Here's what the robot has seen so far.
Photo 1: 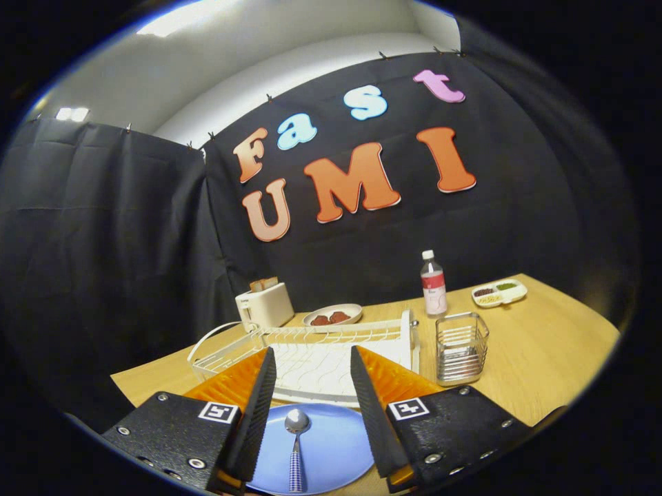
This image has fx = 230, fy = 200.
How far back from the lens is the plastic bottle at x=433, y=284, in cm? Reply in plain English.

Its depth is about 52.6 centimetres.

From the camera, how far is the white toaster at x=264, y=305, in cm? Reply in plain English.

The depth is 68.5 centimetres.

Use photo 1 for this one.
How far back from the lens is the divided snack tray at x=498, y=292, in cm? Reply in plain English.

Close to 49.6 centimetres.

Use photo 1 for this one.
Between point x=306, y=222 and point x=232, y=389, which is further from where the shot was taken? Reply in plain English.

Point x=306, y=222 is farther.

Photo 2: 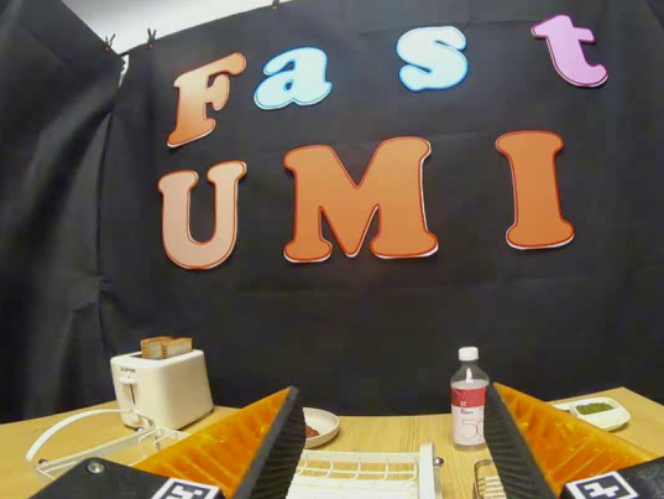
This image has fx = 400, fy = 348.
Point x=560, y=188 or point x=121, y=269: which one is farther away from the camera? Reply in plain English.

Farther: point x=121, y=269

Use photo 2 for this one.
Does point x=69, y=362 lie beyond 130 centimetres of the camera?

No.

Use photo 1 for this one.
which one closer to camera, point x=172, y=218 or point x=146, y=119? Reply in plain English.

That would be point x=172, y=218.

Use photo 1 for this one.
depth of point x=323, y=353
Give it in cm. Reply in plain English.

Point x=323, y=353 sits about 46.8 centimetres away.

